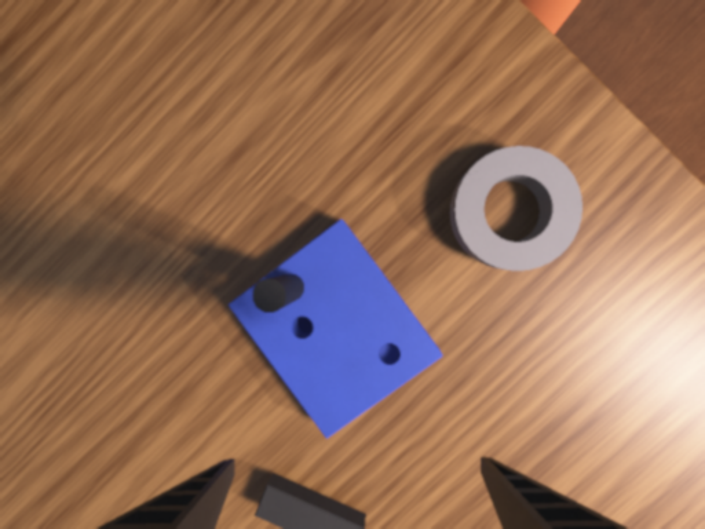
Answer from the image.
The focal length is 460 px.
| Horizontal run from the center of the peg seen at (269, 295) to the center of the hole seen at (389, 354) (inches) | 2.3 inches |
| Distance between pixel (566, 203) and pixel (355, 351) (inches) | 4.8 inches |
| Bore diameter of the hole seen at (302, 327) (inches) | 0.4 inches |
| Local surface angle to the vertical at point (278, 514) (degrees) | 90° |
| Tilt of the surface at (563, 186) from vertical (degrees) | 90° |
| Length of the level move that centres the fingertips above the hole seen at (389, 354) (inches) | 0.4 inches |
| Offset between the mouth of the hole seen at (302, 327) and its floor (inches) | 0.6 inches |
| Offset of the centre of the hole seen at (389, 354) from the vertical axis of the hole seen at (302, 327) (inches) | 1.8 inches |
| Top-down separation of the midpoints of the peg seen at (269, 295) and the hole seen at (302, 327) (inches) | 0.8 inches |
